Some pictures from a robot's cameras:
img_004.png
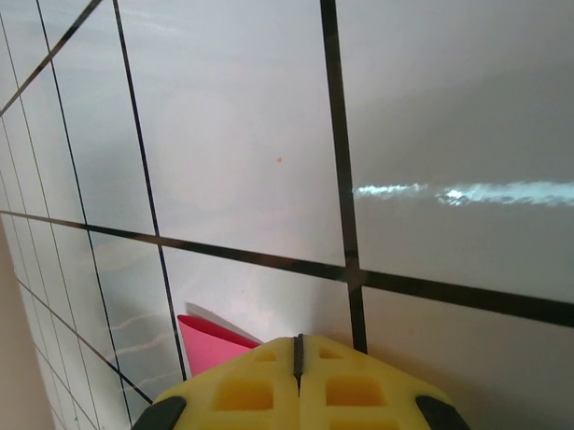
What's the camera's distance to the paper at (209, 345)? 13.5 centimeters
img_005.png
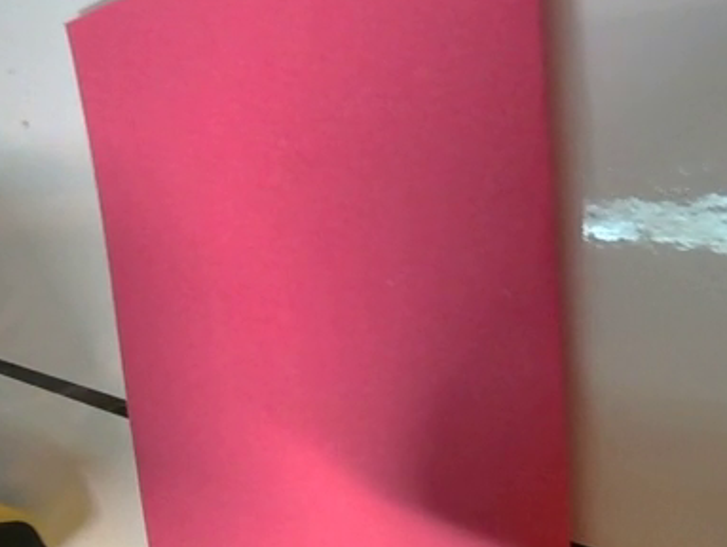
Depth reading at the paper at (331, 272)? 11.2 centimeters
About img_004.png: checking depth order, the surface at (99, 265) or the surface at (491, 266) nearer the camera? the surface at (491, 266)
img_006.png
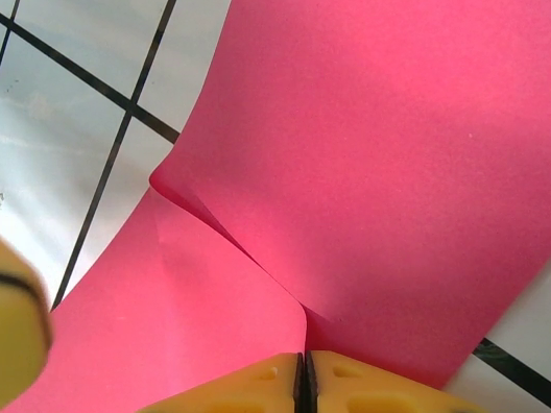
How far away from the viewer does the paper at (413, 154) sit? 8.5 centimeters
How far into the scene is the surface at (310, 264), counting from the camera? 9.6 centimeters
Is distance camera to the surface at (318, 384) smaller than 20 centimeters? yep
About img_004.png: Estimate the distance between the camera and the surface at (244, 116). 9.9 centimeters
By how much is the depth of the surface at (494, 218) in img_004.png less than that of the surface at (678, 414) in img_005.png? 2.4 centimeters
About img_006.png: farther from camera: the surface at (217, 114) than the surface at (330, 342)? yep
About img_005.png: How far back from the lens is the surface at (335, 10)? 10.4 centimeters
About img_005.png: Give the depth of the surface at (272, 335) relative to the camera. 12.2 centimeters
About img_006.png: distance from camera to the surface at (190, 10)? 12.6 centimeters
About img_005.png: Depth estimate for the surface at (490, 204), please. 9.4 centimeters
